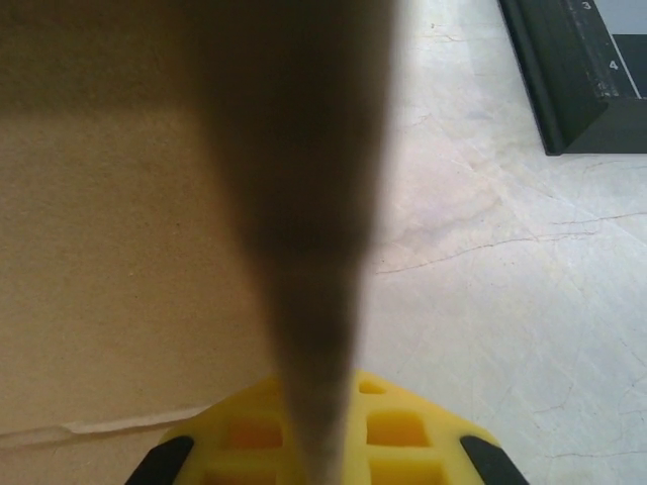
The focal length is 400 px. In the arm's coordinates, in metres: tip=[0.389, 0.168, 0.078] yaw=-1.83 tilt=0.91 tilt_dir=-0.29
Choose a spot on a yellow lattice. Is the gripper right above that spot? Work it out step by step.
Yellow lattice: pixel (404, 429)
Where the gripper would land: (317, 409)
Gap right in the image ≈ 0.014 m
Gap up in the image ≈ -0.009 m
Image right, in the arm's axes = (cos(yaw), sin(yaw)) = (cos(-1.83), sin(-1.83)) = (-0.256, -0.967)
Image up, in the arm's axes = (-sin(yaw), cos(yaw)) = (0.967, -0.256)
Move = gap right × image right + gap up × image up = 0.014 × (-0.256, -0.967) + (-0.009) × (0.967, -0.256) = (-0.012, -0.011) m
Goal = tip + move = (0.389, 0.168) + (-0.012, -0.011) = (0.377, 0.157) m
Distance to move = √((-0.012)² + (-0.011)²) = 0.016 m
Lined up (within 0.02 m)? 0.016 < 0.02, so yes
